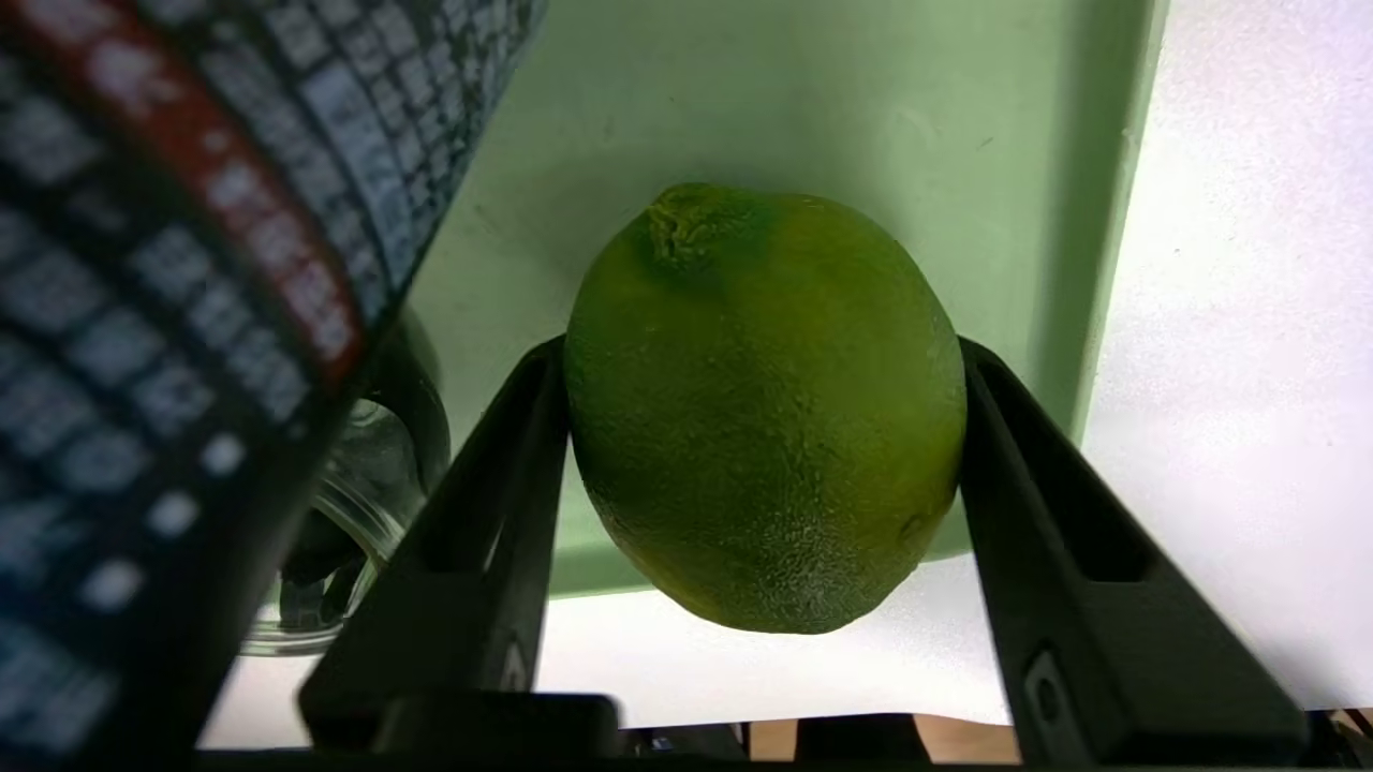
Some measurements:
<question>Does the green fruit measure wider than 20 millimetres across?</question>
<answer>Yes.</answer>
